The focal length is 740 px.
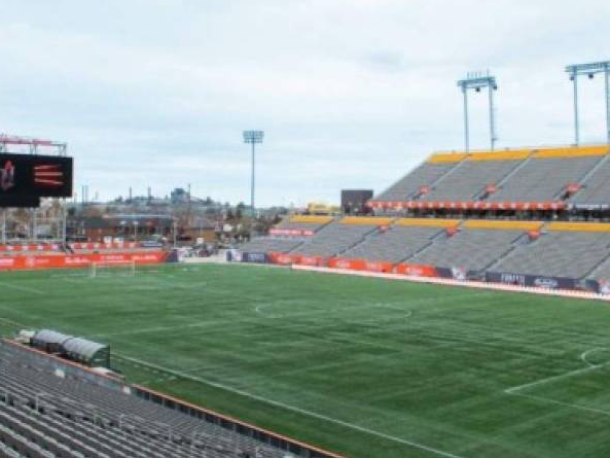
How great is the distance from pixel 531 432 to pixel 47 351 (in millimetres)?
17558

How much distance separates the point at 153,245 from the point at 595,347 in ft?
176

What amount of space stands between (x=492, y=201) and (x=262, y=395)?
51798mm

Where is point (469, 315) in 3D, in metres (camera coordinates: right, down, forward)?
(9.06, 4.76, 40.83)

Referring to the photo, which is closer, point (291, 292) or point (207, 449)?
point (207, 449)

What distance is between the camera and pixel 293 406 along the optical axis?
73.4 ft

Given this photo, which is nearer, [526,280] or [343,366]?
[343,366]

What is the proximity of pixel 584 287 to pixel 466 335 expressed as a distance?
67.2 ft

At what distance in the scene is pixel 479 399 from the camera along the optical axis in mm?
23054

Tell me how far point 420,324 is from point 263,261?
39.6 m

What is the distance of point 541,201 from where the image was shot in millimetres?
67422

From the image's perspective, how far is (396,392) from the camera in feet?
78.5

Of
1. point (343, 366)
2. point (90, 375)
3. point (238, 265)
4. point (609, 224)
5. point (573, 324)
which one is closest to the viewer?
point (90, 375)

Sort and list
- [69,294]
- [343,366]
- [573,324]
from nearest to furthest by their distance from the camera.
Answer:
[343,366] < [573,324] < [69,294]

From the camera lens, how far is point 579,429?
2015 centimetres

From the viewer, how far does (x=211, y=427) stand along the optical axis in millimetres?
18257

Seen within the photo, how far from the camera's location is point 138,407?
62.8 ft

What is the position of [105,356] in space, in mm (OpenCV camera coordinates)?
(-6921, 4426, 25685)

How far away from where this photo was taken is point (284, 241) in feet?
259

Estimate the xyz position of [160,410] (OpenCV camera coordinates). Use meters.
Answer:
(-3.81, 4.79, 19.60)

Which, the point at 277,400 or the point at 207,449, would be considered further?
the point at 277,400

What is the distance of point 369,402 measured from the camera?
74.5ft

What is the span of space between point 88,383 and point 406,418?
944 centimetres
